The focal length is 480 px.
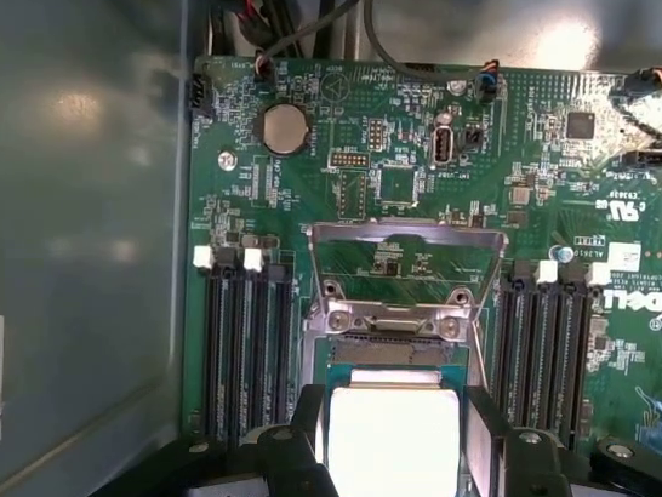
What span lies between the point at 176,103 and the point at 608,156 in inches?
6.99

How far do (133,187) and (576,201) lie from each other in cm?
17.1

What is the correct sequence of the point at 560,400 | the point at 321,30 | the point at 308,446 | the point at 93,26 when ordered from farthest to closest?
1. the point at 321,30
2. the point at 560,400
3. the point at 93,26
4. the point at 308,446

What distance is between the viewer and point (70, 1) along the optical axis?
128 millimetres

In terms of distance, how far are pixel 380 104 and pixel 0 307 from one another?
0.149m

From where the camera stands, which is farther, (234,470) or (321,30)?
(321,30)

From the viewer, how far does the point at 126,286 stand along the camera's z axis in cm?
16.6

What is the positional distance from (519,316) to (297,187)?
10.7 centimetres

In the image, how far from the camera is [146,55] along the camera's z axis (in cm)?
17.1

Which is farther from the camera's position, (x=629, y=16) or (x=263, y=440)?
(x=629, y=16)

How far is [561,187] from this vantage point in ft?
0.633

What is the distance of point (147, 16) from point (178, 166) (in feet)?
0.186

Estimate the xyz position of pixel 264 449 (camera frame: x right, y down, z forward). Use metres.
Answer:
(-0.014, 0.042, 0.100)

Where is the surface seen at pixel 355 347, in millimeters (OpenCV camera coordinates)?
(11, 42, 199)

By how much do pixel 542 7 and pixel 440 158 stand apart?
86 millimetres

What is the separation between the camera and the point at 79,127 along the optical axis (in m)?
0.135

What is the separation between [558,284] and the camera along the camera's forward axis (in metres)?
0.183

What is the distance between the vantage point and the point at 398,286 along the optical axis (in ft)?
0.659

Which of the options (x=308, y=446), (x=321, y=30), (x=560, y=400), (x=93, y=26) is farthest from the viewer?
(x=321, y=30)

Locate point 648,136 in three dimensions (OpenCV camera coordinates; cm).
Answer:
(13.0, -4.6, 18.9)

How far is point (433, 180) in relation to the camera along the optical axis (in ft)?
0.649

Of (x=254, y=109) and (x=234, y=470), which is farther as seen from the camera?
(x=254, y=109)

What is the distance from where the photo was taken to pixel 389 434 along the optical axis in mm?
137
